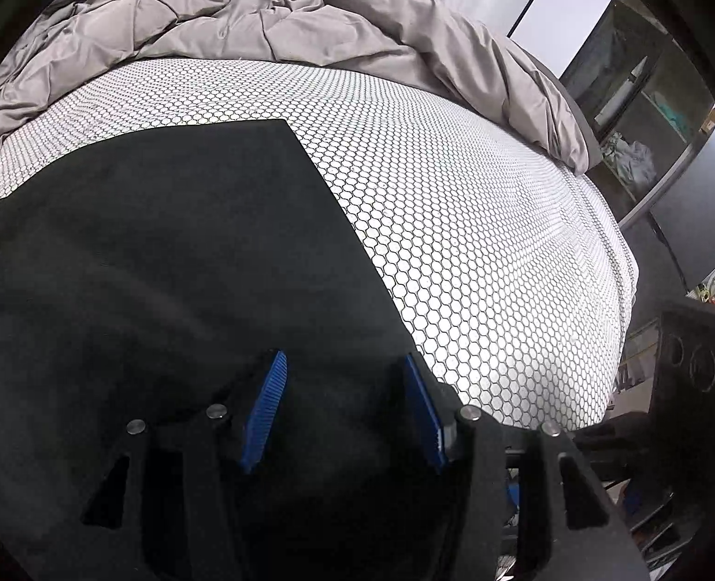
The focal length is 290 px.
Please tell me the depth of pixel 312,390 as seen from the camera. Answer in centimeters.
12.5 cm

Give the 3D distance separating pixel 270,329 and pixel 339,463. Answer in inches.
2.8 in

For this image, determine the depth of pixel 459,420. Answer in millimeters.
75 mm

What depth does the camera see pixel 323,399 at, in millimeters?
124 mm

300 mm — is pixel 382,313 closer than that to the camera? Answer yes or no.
yes

